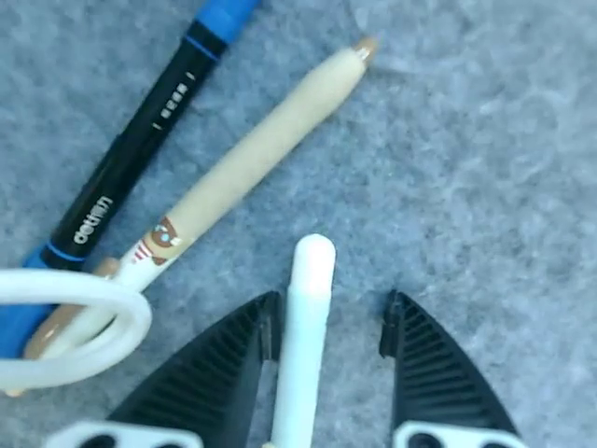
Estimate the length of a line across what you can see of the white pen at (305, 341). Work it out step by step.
Real size: about 1.2 cm
Endpoints: (282, 339), (324, 344)
Size in pixels = sqrt((324 - 282)^2 + (344 - 339)^2) = 42 px
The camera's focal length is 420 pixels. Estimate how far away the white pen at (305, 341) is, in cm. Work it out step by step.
Distance = focal length * real size / size in pixels = 420 * 1.2 / 42 = 12.0 cm
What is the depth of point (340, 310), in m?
0.12
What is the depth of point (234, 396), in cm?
8.7
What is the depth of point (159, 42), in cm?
11.0
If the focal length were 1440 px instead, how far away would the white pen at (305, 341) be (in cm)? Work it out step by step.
Distance = focal length * real size / size in pixels = 1440 * 1.2 / 42 = 41.1 cm
